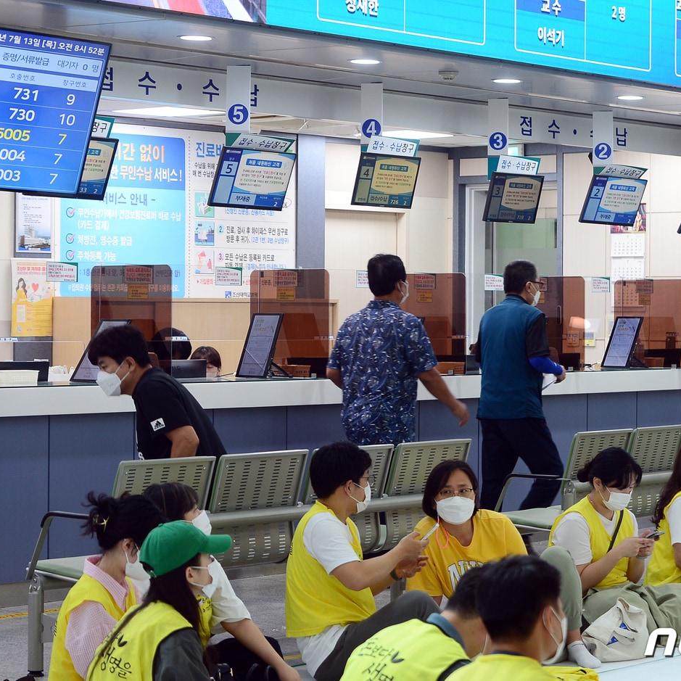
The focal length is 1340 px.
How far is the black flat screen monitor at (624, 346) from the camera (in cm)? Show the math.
Endpoints: (629, 316), (614, 369)
Real size ≈ 37.7 cm
Size in pixels = √((629 − 614)² + (369 − 316)²) = 55 px
Distance = focal length × real size / size in pixels = 1340 × 37.7 / 55 = 918.5 cm
